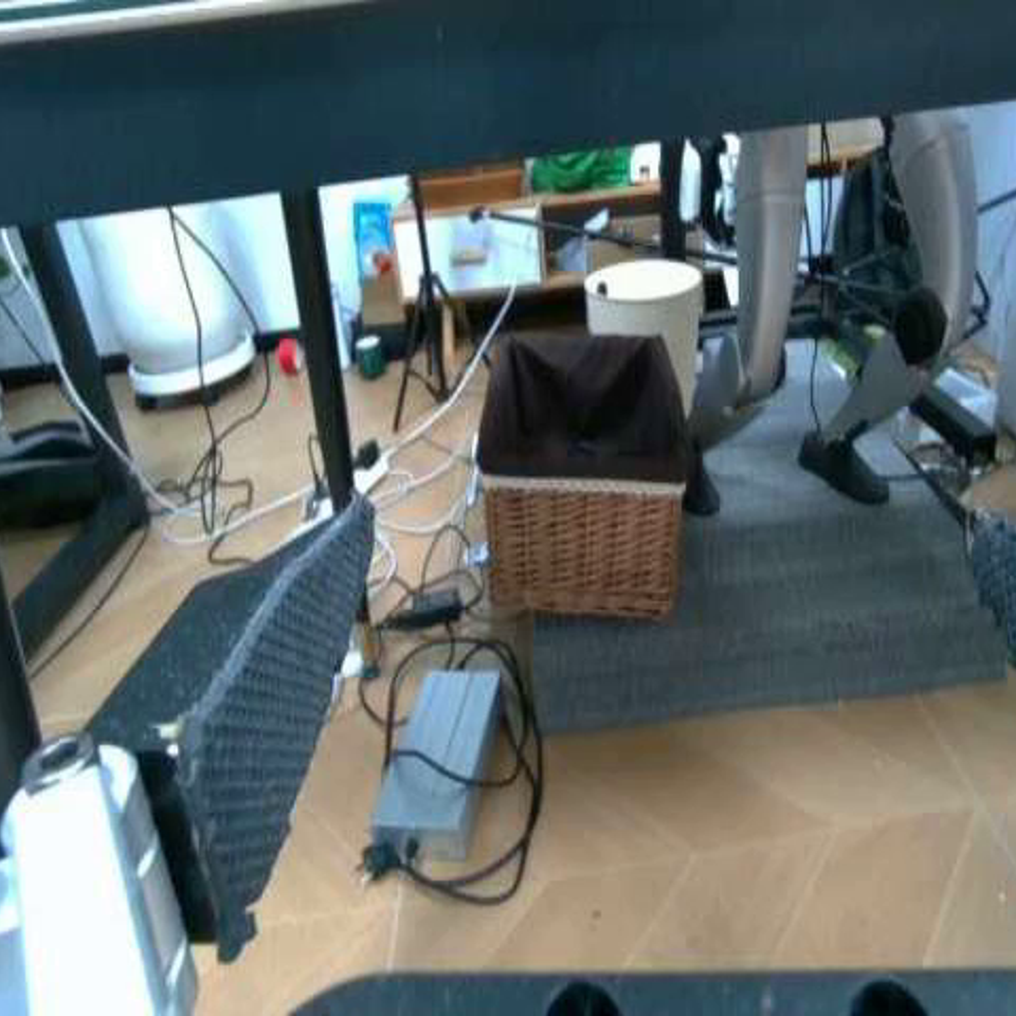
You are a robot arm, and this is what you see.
The length of the wicker basket is what in cm?
29.3 cm
Estimate, in the real 3D scene, the distance from the wicker basket near (581, 545) to the grey power brick near (424, 805). I need it in cm.
36.1 cm
